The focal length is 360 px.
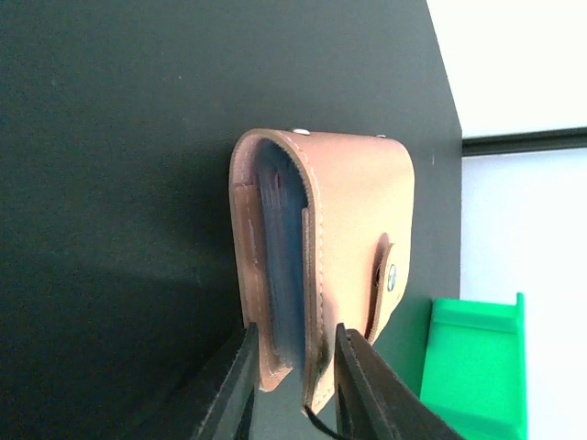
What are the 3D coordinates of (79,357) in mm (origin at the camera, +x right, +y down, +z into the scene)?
(-37, 23, 61)

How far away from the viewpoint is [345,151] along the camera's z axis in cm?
10.3

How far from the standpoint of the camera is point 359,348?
0.259ft

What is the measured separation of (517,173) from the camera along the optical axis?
2.160 feet

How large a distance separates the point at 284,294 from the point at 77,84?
64 mm

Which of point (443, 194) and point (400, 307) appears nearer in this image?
point (400, 307)

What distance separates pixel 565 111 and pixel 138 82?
2.218 ft

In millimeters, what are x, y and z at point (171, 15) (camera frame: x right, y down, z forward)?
(-27, -46, 79)

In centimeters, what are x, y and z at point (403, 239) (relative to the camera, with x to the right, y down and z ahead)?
(4.5, 0.7, 14.8)

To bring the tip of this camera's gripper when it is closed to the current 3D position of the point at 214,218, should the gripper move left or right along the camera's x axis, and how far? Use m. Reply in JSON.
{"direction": "left", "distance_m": 0.021}

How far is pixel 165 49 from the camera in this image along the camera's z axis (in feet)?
0.25

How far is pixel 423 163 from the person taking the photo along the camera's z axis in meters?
0.33

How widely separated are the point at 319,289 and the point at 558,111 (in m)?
0.65

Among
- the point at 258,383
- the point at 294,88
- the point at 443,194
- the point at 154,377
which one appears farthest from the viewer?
the point at 443,194

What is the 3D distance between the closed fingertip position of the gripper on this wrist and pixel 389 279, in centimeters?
4.8

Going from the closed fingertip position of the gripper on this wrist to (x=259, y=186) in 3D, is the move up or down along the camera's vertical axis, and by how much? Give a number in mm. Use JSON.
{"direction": "up", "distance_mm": 43}

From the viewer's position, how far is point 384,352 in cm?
22.3

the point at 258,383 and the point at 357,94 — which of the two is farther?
the point at 357,94

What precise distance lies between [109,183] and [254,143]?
0.04 m

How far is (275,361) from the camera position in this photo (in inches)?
4.02

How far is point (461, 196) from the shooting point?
0.70 meters

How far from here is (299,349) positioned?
0.10 meters

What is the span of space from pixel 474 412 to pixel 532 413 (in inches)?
17.78

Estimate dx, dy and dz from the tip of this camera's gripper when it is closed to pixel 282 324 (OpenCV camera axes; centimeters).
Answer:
(-0.4, -0.6, 0.1)

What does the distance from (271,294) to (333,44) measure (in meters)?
0.11

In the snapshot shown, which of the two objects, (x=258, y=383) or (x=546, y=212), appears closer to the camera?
(x=258, y=383)

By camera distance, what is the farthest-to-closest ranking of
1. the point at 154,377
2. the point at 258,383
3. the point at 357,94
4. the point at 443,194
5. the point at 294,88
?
1. the point at 443,194
2. the point at 357,94
3. the point at 294,88
4. the point at 258,383
5. the point at 154,377
